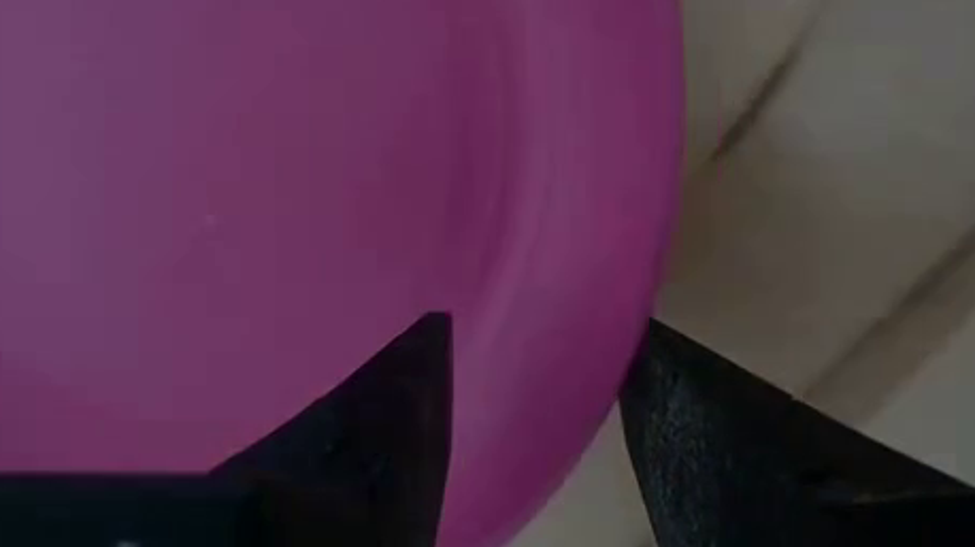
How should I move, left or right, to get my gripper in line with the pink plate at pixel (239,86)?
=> left
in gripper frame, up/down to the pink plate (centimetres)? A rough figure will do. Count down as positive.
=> -4
